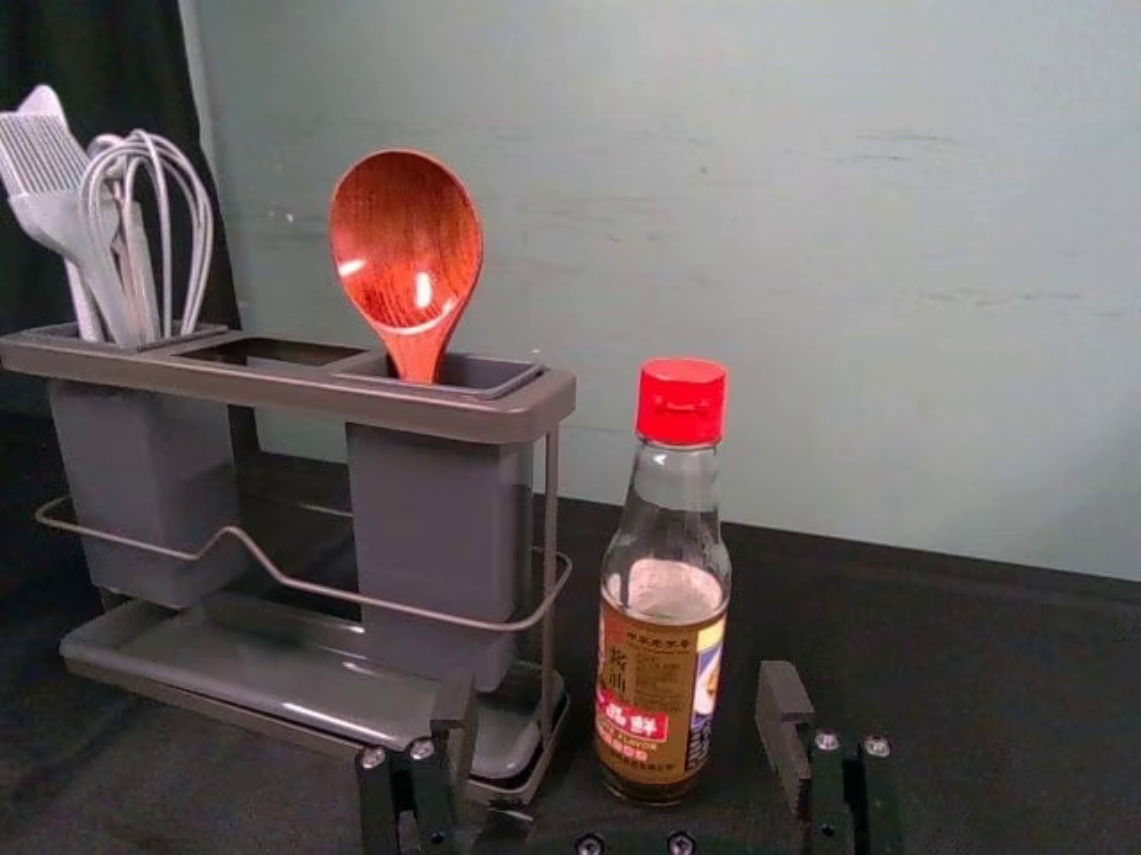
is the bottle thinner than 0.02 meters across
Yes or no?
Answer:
no
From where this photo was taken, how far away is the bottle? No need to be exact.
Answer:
0.24 meters
